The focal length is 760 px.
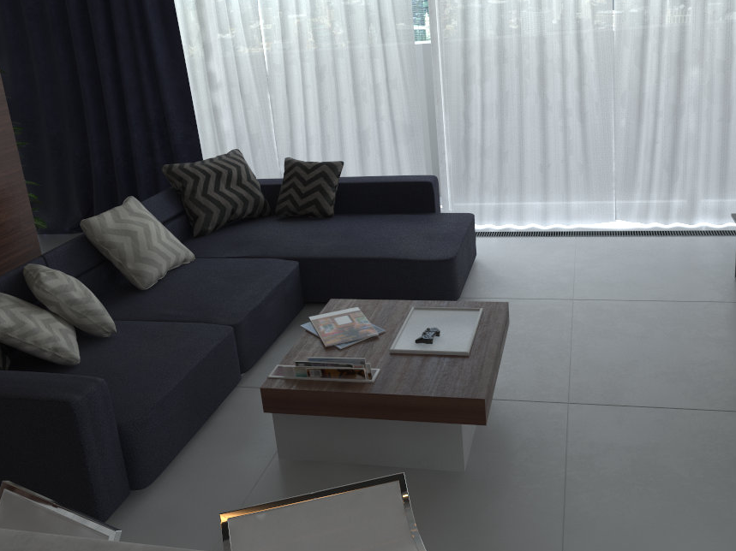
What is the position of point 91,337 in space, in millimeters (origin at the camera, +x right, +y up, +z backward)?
(-1202, -266, -3370)

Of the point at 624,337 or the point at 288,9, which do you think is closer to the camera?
the point at 624,337

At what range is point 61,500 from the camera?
2623mm

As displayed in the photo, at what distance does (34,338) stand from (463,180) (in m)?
3.09

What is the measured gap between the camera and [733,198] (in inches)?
190

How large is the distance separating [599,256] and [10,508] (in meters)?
3.68

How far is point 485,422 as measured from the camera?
8.35 feet

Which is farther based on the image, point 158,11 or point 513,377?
point 158,11

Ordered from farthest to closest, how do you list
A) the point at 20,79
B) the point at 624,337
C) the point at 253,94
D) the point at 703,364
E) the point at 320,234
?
the point at 20,79, the point at 253,94, the point at 320,234, the point at 624,337, the point at 703,364

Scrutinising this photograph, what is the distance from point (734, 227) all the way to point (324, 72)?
2951 mm

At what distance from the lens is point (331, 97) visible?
211 inches

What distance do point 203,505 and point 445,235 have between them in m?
2.11

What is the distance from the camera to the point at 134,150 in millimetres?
5771

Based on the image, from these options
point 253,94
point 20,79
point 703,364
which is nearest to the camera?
point 703,364

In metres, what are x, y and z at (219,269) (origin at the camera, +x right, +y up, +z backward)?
(-0.78, 0.03, -4.03)

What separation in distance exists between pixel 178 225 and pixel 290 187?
0.72 metres

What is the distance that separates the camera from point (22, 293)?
11.2 feet

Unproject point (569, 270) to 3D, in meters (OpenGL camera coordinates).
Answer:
(1.18, 0.03, -4.40)

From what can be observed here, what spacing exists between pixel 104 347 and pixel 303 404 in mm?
1035

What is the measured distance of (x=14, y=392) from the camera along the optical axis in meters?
2.54

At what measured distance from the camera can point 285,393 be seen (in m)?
2.72

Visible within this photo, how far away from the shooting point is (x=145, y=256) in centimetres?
387
